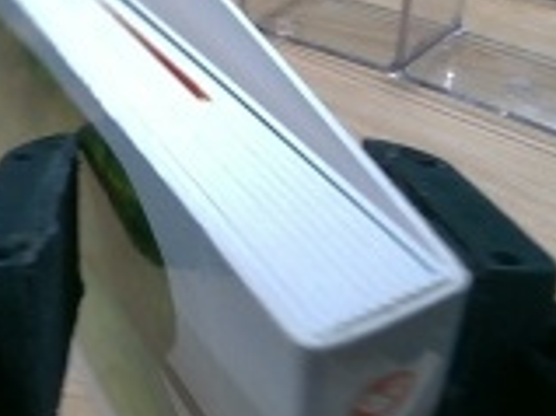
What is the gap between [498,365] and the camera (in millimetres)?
81

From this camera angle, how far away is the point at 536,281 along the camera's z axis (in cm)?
7.8

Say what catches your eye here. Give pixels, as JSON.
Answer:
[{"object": "book", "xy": [239, 228]}]

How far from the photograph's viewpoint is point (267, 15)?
352 mm

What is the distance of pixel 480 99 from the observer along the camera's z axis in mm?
302

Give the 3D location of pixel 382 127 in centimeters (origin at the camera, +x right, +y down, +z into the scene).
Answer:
(3.8, -3.0, 29.3)

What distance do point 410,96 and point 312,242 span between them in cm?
24.2

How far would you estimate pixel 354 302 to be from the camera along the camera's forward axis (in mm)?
70

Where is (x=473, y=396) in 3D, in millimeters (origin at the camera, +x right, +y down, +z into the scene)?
(19, 19, 82)

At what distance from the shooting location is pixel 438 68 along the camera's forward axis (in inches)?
12.32

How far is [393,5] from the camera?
0.365m

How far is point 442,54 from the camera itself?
12.60 inches
